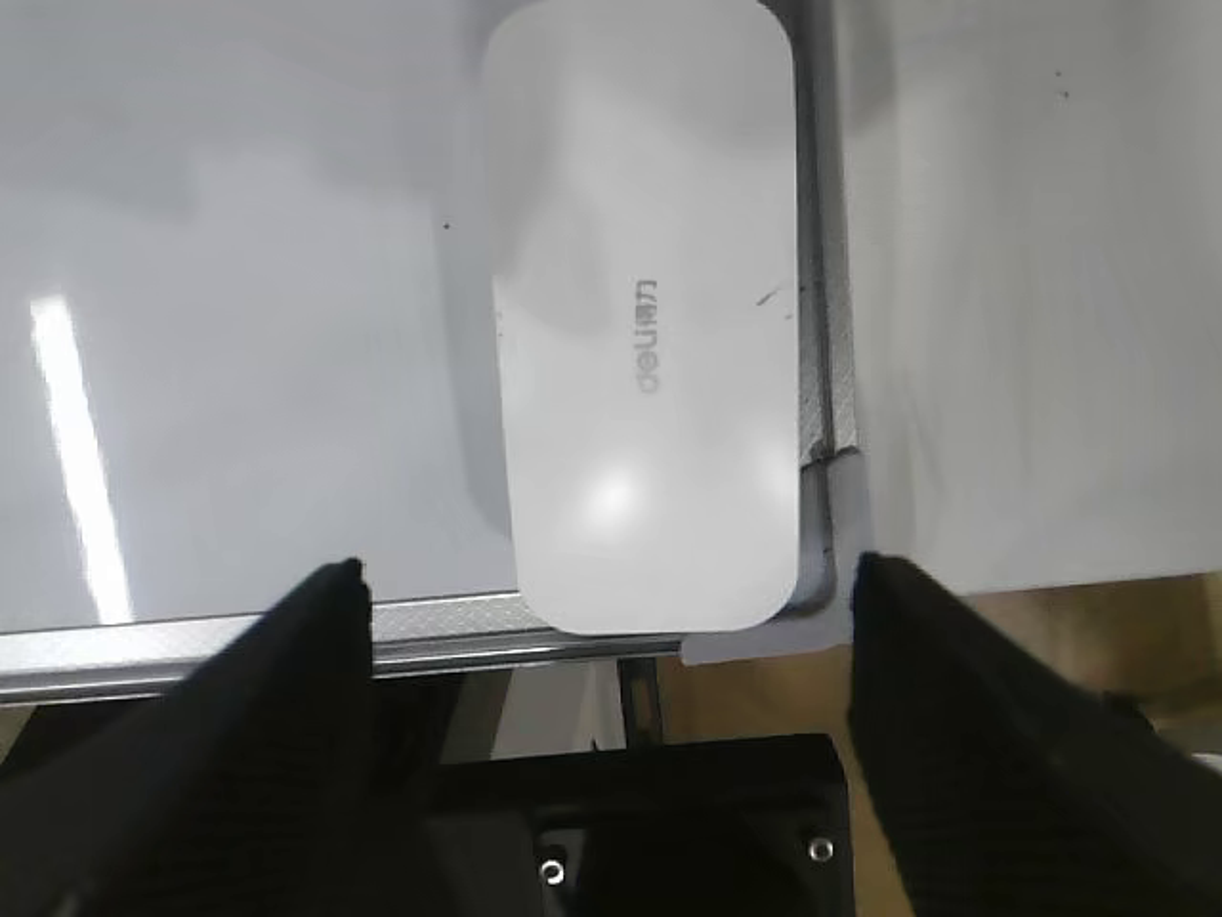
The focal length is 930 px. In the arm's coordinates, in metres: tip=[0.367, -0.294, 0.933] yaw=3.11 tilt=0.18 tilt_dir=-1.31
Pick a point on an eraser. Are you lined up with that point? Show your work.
Eraser: pixel (642, 316)
Where the gripper would land: (619, 444)
Offset right in the image ≈ 0.004 m
Offset up in the image ≈ 0.028 m
Image right, in the arm's axes = (cos(yaw), sin(yaw)) = (cos(3.11), sin(3.11)) = (-1.000, 0.032)
Image up, in the arm's axes = (-sin(yaw), cos(yaw)) = (-0.032, -1.000)
Move = offset right * image right + offset up * image up = 0.004 * (-1.000, 0.032) + 0.028 * (-0.032, -1.000) = (-0.005, -0.028) m
Goal = tip + move = (0.367, -0.294) + (-0.005, -0.028) = (0.362, -0.322) m
Length of the move = sqrt((-0.005)^2 + (-0.028)^2) = 0.028 m
Lined up (within 0.02 m)? 0.028 >= 0.02, so no
